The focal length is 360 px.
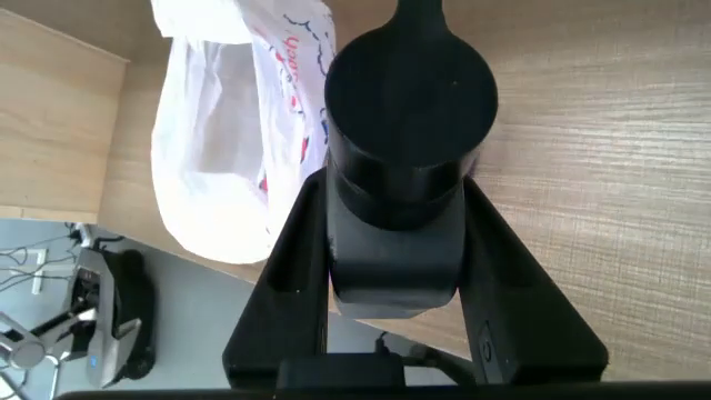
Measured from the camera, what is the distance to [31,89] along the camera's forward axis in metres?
0.597

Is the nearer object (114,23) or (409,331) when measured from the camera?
(409,331)

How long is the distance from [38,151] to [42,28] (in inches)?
8.03

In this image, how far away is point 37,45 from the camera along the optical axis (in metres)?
0.589

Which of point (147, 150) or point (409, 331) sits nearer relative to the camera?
point (409, 331)

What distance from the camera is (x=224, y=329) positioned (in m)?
1.377

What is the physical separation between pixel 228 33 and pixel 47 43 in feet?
1.496

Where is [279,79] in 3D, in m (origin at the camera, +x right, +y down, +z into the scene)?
(-0.073, -0.115, 0.349)

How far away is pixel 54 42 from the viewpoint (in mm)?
605

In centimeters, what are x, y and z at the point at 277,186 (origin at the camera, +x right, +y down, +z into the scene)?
(-6.9, -1.1, 32.1)

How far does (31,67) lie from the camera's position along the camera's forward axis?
592 millimetres

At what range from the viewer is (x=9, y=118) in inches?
22.83

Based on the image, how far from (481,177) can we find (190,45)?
1.356ft

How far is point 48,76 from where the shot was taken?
0.610 metres

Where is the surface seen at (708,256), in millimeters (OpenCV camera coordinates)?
(231, 38, 234)

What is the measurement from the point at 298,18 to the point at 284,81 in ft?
0.331

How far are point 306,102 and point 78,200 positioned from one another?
0.579 meters

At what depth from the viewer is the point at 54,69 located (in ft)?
2.010

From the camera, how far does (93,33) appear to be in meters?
0.642

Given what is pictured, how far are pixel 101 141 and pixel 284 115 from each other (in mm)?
537
